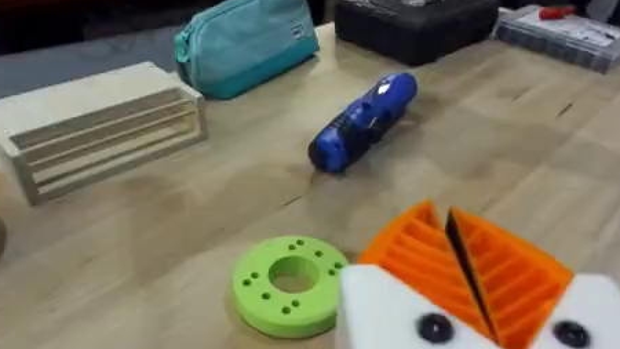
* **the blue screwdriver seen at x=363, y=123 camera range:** 0.519 m
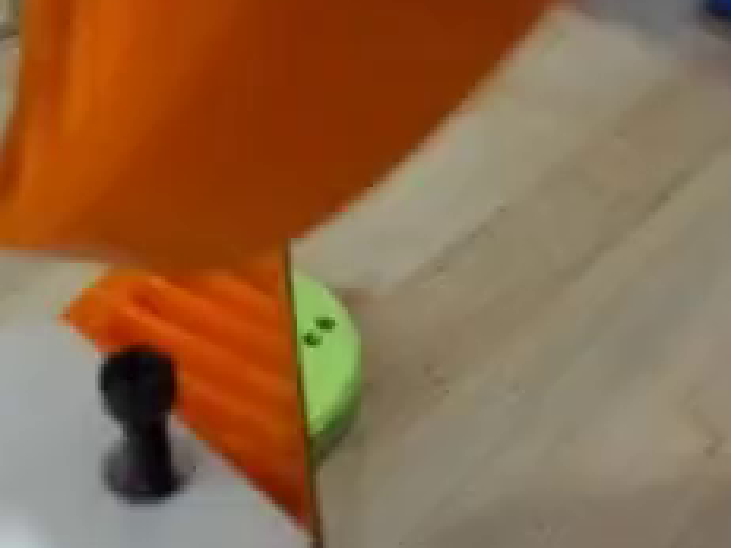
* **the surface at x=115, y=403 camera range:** 0.111 m
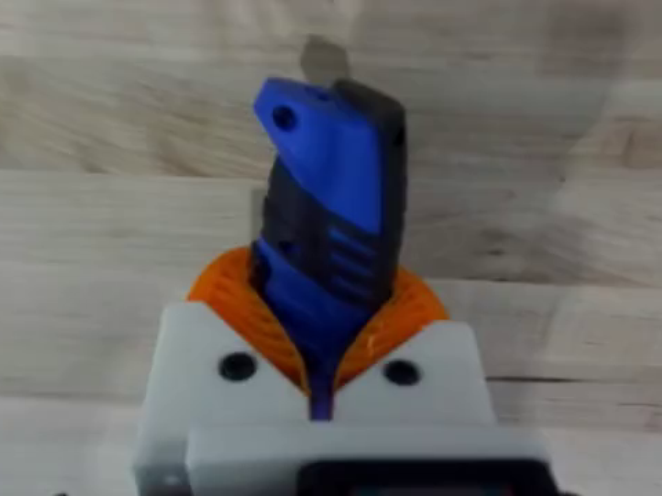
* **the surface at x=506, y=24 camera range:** 0.188 m
